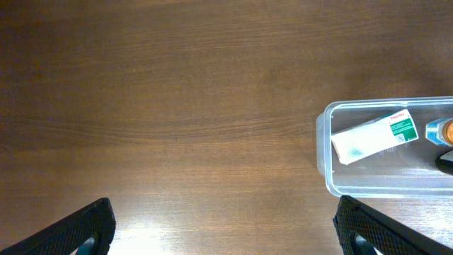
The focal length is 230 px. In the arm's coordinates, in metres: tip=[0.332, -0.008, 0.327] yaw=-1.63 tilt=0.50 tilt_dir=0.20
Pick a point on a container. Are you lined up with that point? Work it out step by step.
Container: at (398, 173)
Where the gripper would land: (252, 151)
Gap right in the image ≈ 0.254 m
Gap up in the image ≈ -0.034 m
Image right, in the arm's axes = (cos(yaw), sin(yaw)) = (cos(-1.63), sin(-1.63)) = (-0.059, -0.998)
Image up, in the arm's axes = (-sin(yaw), cos(yaw)) = (0.998, -0.059)
Move = gap right × image right + gap up × image up = 0.254 × (-0.059, -0.998) + (-0.034) × (0.998, -0.059) = (-0.049, -0.251) m
Target = tip + move = (0.332, -0.008) + (-0.049, -0.251) = (0.283, -0.259) m
Length of the move = √((-0.049)² + (-0.251)²) = 0.256 m
Lined up (within 0.02 m)? 0.256 ≥ 0.02, so no
